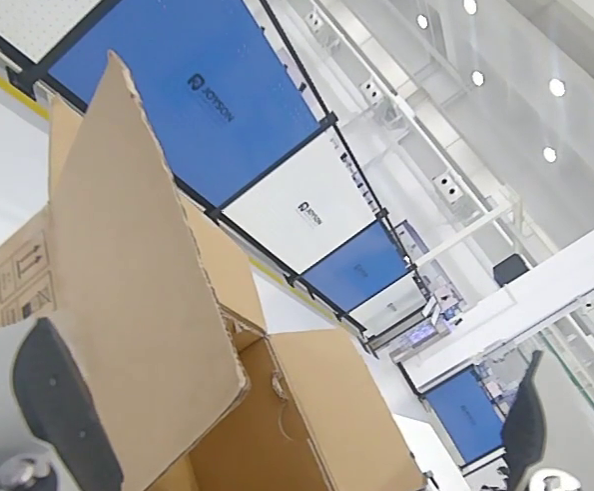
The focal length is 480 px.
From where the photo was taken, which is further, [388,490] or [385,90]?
[385,90]

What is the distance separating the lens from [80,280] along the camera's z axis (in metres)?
0.27

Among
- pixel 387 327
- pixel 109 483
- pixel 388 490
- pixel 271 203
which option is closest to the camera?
pixel 109 483

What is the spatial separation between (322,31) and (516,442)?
7928mm

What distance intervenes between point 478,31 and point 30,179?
6253mm

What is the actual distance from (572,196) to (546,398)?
7.23 metres

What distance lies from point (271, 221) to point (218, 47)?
4.530 ft

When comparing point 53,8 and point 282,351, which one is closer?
point 282,351

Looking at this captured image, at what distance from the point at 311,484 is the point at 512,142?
736.6 centimetres

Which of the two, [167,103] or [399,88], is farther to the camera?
[399,88]

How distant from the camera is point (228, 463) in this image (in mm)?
509

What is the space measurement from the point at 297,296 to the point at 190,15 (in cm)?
256.5

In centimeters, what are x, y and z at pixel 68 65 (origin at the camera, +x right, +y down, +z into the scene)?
(-106.1, -82.8, 233.9)

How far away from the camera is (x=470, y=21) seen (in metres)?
6.65

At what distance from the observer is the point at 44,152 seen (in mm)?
2105

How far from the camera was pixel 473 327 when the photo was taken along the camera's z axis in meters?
5.64

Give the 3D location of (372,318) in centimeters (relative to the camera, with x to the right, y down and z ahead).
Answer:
(90.9, 86.3, 563.5)

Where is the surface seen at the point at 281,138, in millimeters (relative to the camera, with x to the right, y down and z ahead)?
(-99, -665, 3181)

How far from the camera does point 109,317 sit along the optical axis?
0.23 m

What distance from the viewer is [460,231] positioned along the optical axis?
684.6 centimetres

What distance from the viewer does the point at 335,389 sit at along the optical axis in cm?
54.6

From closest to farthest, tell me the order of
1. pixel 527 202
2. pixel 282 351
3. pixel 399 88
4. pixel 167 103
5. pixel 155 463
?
1. pixel 155 463
2. pixel 282 351
3. pixel 167 103
4. pixel 527 202
5. pixel 399 88

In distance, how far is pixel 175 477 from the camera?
1.617ft
